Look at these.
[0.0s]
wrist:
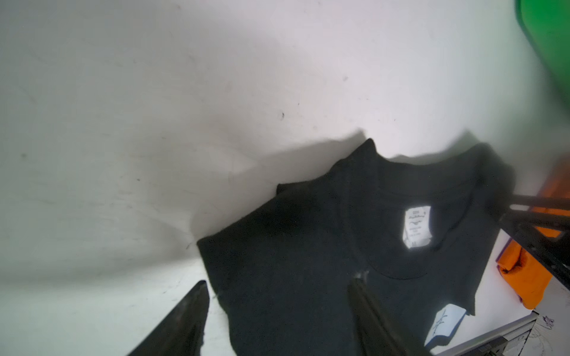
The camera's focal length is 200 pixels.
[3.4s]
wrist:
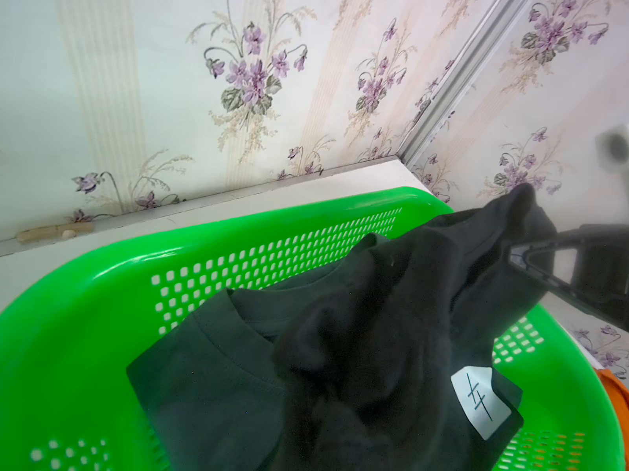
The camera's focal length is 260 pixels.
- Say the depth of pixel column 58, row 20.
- 167 millimeters.
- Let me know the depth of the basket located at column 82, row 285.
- 130 millimeters.
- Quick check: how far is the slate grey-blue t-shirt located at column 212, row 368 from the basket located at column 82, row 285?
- 89 millimeters.
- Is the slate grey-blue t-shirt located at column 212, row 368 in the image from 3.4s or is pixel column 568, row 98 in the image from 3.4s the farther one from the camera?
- Pixel column 568, row 98 in the image from 3.4s.
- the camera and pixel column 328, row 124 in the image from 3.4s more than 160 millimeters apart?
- Yes.
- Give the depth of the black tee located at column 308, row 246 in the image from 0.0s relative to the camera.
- 126 millimeters.
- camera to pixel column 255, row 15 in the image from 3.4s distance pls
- 229 millimeters.
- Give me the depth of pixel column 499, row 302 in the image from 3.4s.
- 204 millimeters.
